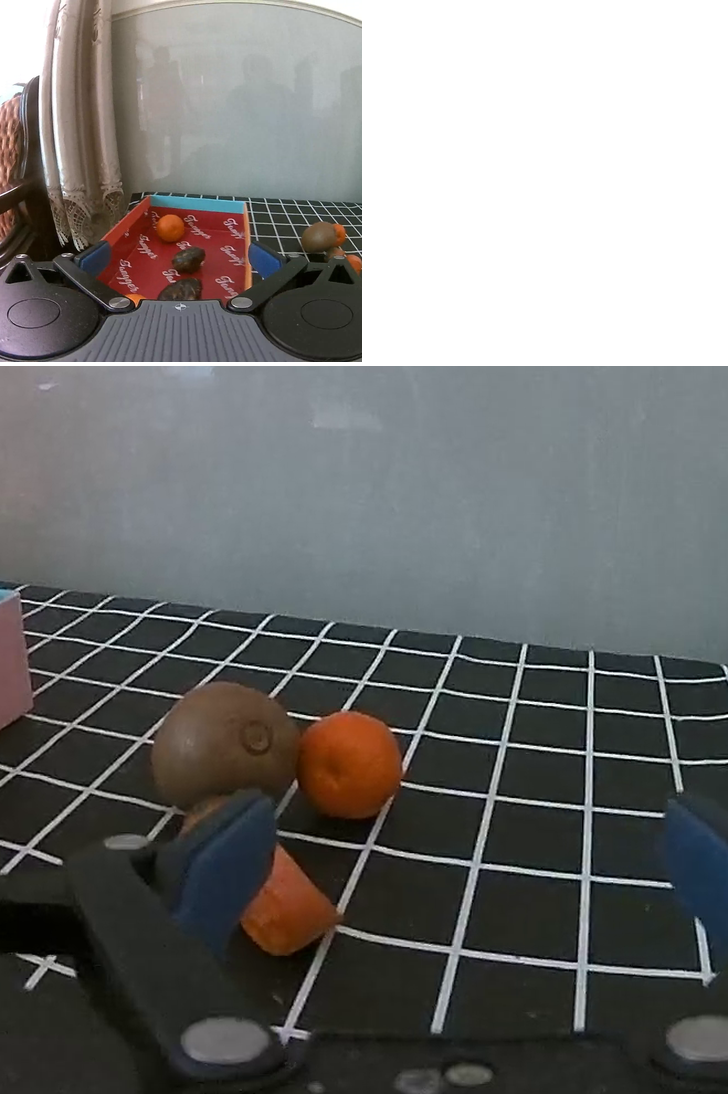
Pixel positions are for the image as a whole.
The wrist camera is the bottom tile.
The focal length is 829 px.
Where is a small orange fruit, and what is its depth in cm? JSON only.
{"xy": [348, 762], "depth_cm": 28.9}
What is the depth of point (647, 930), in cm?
25.1
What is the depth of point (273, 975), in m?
0.22
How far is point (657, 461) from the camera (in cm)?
47.9
